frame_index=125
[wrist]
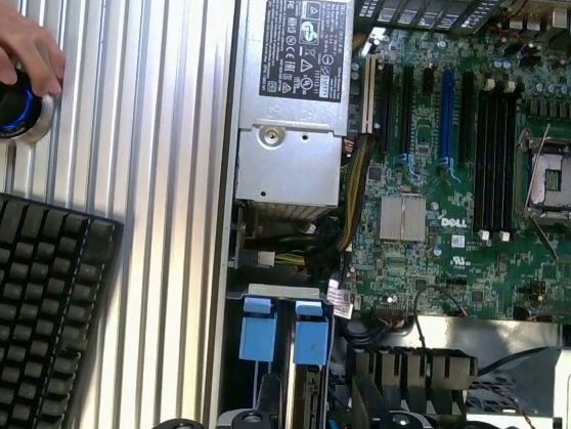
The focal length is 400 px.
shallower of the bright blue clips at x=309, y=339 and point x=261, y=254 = bright blue clips at x=309, y=339
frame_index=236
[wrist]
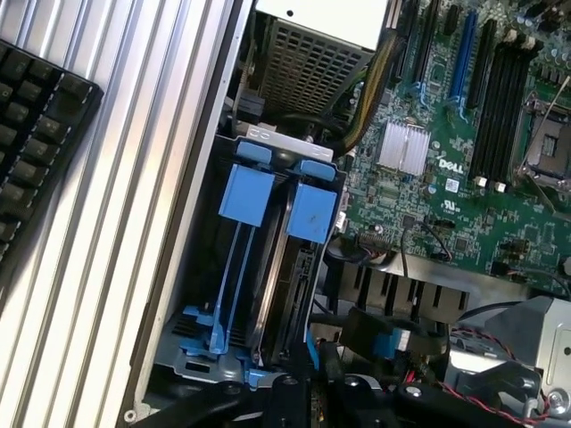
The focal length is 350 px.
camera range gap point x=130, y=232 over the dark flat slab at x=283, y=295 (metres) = 0.137
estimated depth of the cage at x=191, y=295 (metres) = 0.208
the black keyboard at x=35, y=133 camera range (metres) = 0.270
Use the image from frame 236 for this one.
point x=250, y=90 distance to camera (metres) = 0.198
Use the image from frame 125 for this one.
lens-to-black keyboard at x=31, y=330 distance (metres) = 0.351
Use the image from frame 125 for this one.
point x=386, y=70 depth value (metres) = 0.397
